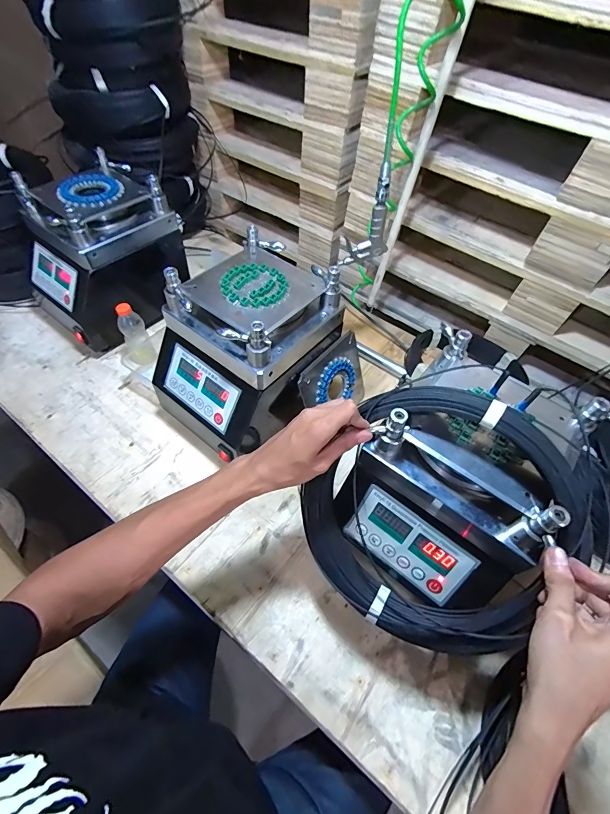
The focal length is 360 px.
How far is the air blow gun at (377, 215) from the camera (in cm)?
65.2
